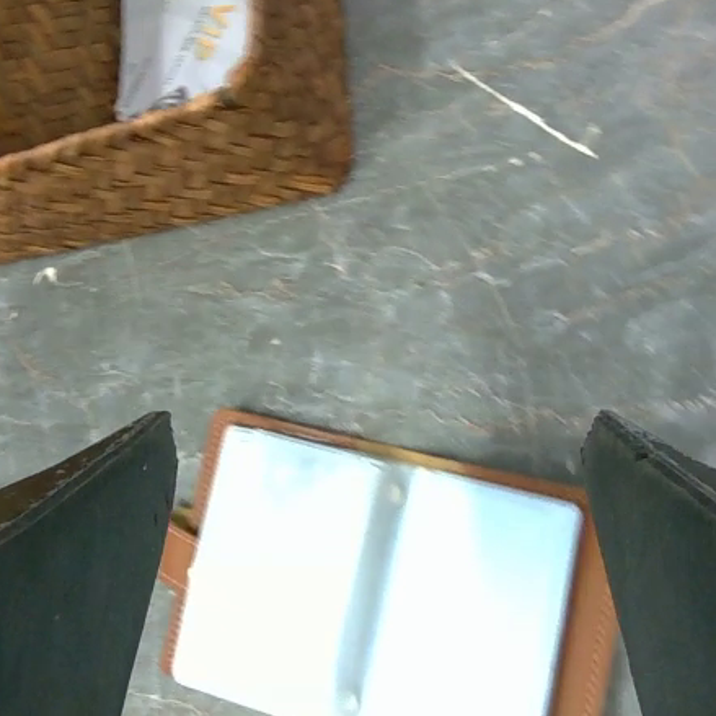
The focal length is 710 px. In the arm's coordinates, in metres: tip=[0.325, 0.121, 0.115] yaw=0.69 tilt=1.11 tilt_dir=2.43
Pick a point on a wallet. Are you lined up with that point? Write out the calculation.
Wallet: at (589, 617)
Spot straight below the gripper: (475, 449)
Offset right in the picture: about 0.037 m
Offset up in the picture: about -0.051 m
Picture right, in the arm's axes = (cos(yaw), sin(yaw)) = (cos(0.69), sin(0.69)) = (0.771, 0.637)
Picture up, in the arm's axes = (-sin(yaw), cos(yaw)) = (-0.637, 0.771)
Move = offset right * picture right + offset up * picture up = 0.037 * (0.771, 0.637) + (-0.051) * (-0.637, 0.771) = (0.061, -0.016) m
Target = tip + move = (0.325, 0.121) + (0.061, -0.016) = (0.386, 0.105) m
Distance to move = sqrt(0.061^2 + (-0.016)^2) = 0.063 m
Lined up (within 0.02 m)? 0.063 >= 0.02, so no
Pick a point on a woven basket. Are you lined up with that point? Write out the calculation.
Woven basket: at (85, 180)
Spot straight below the gripper: (475, 449)
Offset right in the picture: about -0.126 m
Offset up in the picture: about 0.094 m
Picture right, in the arm's axes = (cos(yaw), sin(yaw)) = (cos(0.69), sin(0.69)) = (0.771, 0.637)
Picture up, in the arm's axes = (-sin(yaw), cos(yaw)) = (-0.637, 0.771)
Move = offset right * picture right + offset up * picture up = -0.126 * (0.771, 0.637) + 0.094 * (-0.637, 0.771) = (-0.157, -0.008) m
Target = tip + move = (0.325, 0.121) + (-0.157, -0.008) = (0.168, 0.113) m
Distance to move = sqrt((-0.157)^2 + (-0.008)^2) = 0.157 m
Lined up (within 0.02 m)? 0.157 >= 0.02, so no
